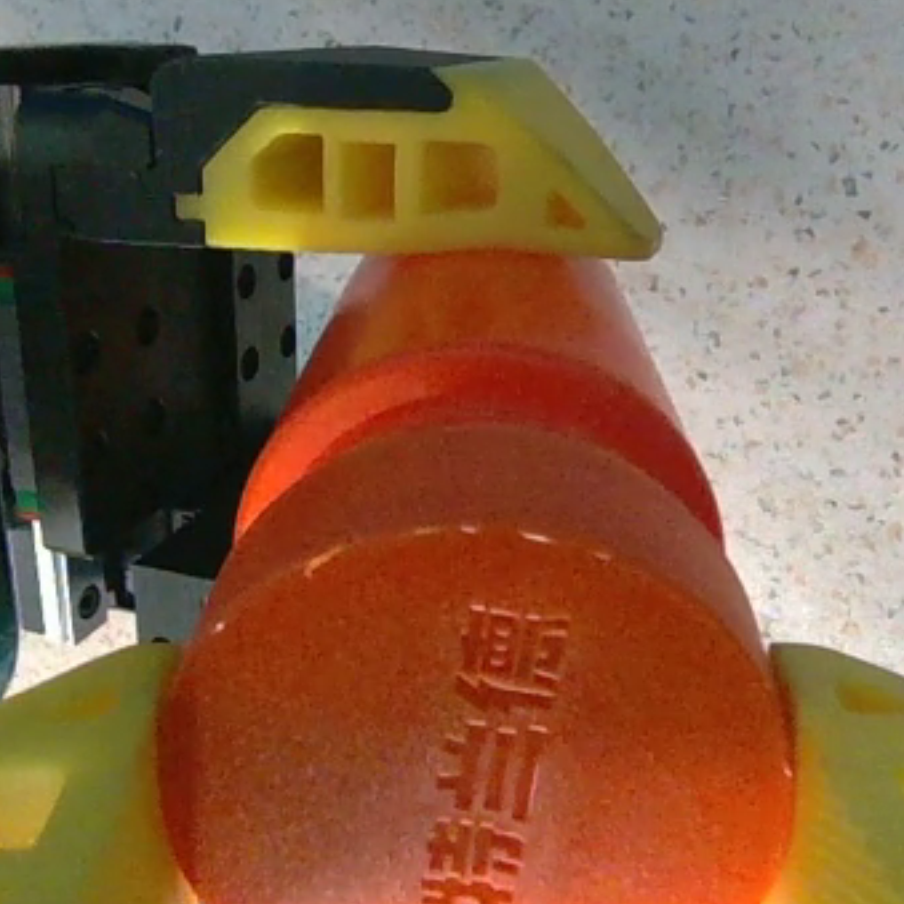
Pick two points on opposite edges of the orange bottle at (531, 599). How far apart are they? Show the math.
True size ≈ 4.1 cm
Opposite edges: (212, 599), (745, 599)
Size in pixels = 745 − 212 = 533 px
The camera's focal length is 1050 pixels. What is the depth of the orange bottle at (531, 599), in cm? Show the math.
Depth = focal length × true size ÷ size in pixels = 1050 × 4.1 ÷ 533 = 8.1 cm
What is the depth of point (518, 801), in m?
0.081
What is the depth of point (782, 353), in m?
0.272
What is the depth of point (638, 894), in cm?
8.2
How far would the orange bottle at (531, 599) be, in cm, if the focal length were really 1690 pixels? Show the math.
Depth = focal length × true size ÷ size in pixels = 1690 × 4.1 ÷ 533 = 13.0 cm
